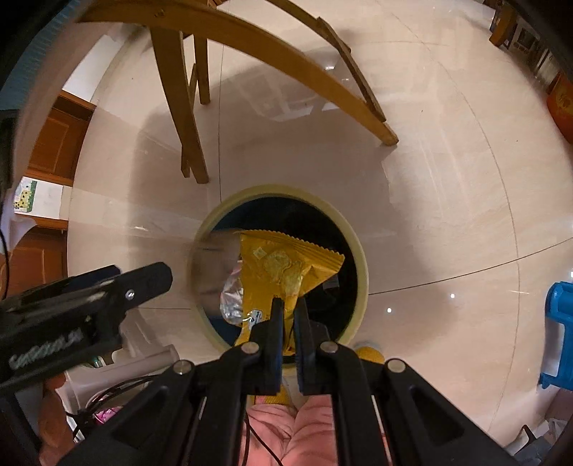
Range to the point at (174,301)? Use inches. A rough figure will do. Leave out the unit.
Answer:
24
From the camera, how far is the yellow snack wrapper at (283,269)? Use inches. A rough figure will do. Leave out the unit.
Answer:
5
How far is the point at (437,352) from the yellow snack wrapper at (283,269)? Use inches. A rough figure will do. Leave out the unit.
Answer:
20
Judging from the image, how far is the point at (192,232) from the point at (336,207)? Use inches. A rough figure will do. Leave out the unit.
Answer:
16
